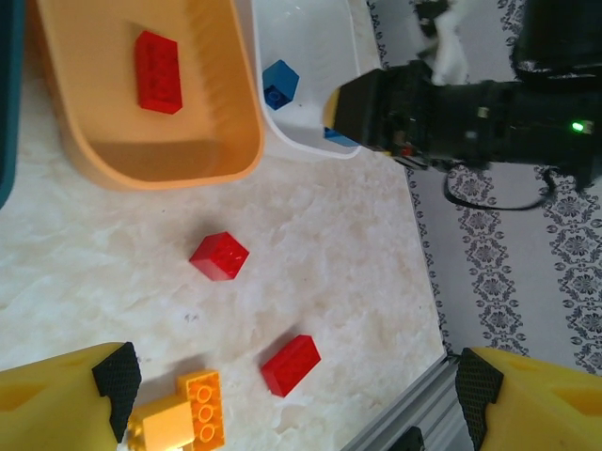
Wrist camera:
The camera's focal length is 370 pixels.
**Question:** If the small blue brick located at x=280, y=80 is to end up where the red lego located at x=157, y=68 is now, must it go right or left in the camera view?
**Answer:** left

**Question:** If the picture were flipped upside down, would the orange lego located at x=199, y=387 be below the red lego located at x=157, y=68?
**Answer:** no

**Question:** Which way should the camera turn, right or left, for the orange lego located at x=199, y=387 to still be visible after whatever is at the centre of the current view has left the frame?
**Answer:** left

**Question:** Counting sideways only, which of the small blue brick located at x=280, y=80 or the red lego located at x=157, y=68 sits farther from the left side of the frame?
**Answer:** the small blue brick

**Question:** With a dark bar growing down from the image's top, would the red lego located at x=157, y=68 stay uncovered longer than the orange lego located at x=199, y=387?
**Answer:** no

